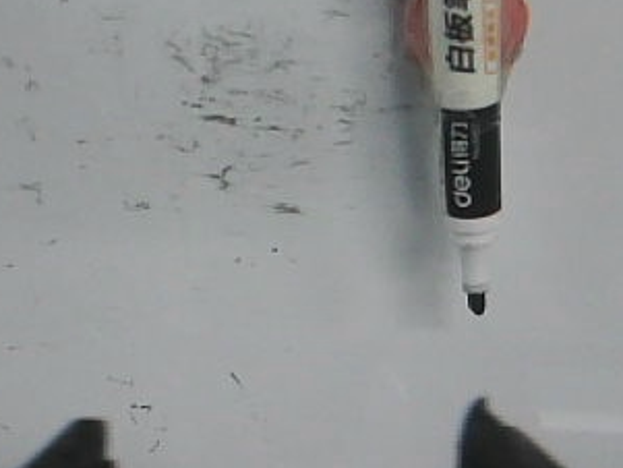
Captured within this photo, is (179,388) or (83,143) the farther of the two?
(179,388)

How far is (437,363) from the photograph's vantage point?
0.971 ft

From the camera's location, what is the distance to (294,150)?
0.877 feet

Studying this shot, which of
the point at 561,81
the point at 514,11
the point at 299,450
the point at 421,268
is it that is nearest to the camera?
the point at 514,11

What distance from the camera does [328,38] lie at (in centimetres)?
25.6

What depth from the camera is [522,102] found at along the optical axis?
265 millimetres

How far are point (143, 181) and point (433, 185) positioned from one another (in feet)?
0.25

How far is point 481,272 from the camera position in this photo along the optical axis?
0.26 meters

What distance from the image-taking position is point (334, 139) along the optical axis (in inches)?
10.50

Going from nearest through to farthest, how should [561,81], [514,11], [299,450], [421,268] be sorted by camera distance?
[514,11], [561,81], [421,268], [299,450]

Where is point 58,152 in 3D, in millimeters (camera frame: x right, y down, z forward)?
(-66, -21, 266)

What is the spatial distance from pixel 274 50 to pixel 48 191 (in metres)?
0.07

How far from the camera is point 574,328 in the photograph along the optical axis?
29.2cm

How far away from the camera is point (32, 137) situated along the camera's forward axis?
0.867ft

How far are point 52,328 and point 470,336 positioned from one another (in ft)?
0.39

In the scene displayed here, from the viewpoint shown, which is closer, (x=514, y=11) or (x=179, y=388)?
(x=514, y=11)

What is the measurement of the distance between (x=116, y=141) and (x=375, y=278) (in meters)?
0.08

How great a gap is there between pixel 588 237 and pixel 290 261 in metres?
0.08

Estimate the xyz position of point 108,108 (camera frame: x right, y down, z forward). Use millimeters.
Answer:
(-52, -32, 261)

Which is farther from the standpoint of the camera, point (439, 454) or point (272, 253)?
point (439, 454)

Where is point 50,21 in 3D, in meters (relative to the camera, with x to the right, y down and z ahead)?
(-0.064, -0.052, 0.252)

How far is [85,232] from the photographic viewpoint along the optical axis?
0.905 feet

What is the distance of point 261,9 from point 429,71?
0.04 meters
